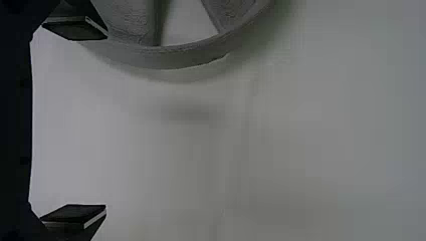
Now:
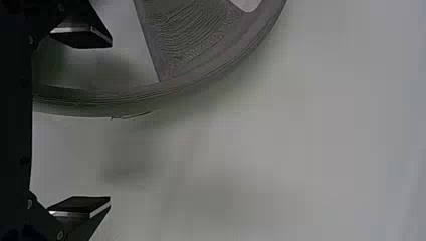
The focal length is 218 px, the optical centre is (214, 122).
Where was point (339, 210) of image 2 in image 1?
[397, 113]
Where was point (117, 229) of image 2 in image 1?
[217, 146]
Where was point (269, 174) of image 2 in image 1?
[322, 91]
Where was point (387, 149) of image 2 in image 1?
out of view
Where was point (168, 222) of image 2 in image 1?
[251, 137]
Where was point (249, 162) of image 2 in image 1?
[302, 85]
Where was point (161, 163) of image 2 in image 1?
[236, 96]
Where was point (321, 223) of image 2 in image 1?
[381, 126]
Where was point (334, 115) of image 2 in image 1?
[369, 34]
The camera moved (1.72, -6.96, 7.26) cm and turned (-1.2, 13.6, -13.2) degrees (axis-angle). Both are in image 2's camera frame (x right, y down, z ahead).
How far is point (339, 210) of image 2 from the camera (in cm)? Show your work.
Match in image 1: (397, 113)
Lens distortion: small
With the camera's turn undone = (397, 113) rotated by (1.2, -13.6, 13.2) degrees = (321, 141)
Disparity in y = 141 - 210 = -69 px
Pixels from centre = 141 - 122 = 19 px
Depth = (focal length * move down - pixels from centre * move ahead) / disparity = (218 * (-6.96) - 19 * 7.26) / (-69) = (-1517.28 - 137.94) / (-69) = -1655.22 / (-69) = 24.0 cm
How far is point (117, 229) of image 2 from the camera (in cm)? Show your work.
Match in image 1: (217, 146)
Lens distortion: small
With the camera's turn undone = (217, 146) rotated by (1.2, -13.6, 13.2) degrees = (160, 136)
Disparity in y = 136 - 229 = -93 px
Pixels from centre = 136 - 122 = 14 px
Depth = (focal length * move down - pixels from centre * move ahead) / disparity = (218 * (-6.96) - 14 * 7.26) / (-93) = (-1517.28 - 101.64) / (-93) = -1618.92 / (-93) = 17.4 cm
